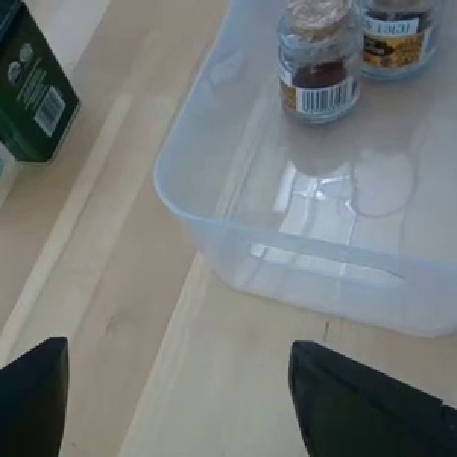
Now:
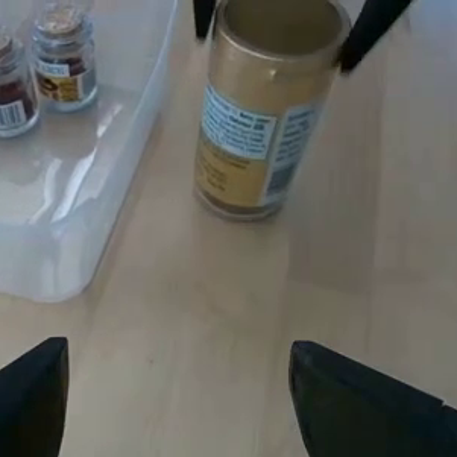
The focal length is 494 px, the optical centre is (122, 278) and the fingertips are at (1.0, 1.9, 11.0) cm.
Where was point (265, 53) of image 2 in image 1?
out of view
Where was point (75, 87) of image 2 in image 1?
[418, 46]
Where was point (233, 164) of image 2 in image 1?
out of view
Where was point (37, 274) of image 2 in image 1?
[444, 310]
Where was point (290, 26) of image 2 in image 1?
out of view
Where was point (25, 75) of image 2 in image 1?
[356, 42]
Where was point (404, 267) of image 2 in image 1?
out of view
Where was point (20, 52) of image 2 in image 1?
[353, 13]
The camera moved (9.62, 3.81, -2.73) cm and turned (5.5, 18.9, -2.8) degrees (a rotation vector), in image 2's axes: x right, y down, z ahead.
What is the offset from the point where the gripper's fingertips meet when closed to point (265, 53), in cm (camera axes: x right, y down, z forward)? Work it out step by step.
Same point in image 1: out of view, so can't triangulate
Depth ≈ 20.1 cm
Right of the camera = (x - centre x) × depth / focal length = (265 - 122) × 20.1 / 494 = 5.8 cm
Down from the camera = (y - centre y) × depth / focal length = (53 - 278) × 20.1 / 494 = -9.2 cm
From the fingertips = (right, down, depth) - fingertips = (5.8, -9.2, 20.1) - (1.0, 1.9, 11.0) = (4.8, -11.1, 9.1) cm
Is that point where the fingertips would close? no
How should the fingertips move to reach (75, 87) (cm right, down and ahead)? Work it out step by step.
Same point in image 1: (418, 46)
Lens distortion: small
With the camera's turn undone = (418, 46) rotated by (-5.5, -18.9, 2.8) degrees = (229, 135)
Shift in x = 229 - 75 = 154 px
Pixels from centre = 229 - 122 = 107 px
Depth = (focal length × move right - pixels from centre × move ahead) / shift = (494 × 9.62 - 107 × (-2.73)) / 154 = (4752.28 - (-292.11)) / 154 = 5044.39 / 154 = 32.8 cm
Right of the camera = (x - centre x) × depth / focal length = (75 - 122) × 32.8 / 494 = -3.1 cm
Down from the camera = (y - centre y) × depth / focal length = (87 - 278) × 32.8 / 494 = -12.7 cm
From the fingertips = (right, down, depth) - fingertips = (-3.1, -12.7, 32.8) - (1.0, 1.9, 11.0) = (-4.1, -14.6, 21.8) cm
Is that point where the fingertips would close? no
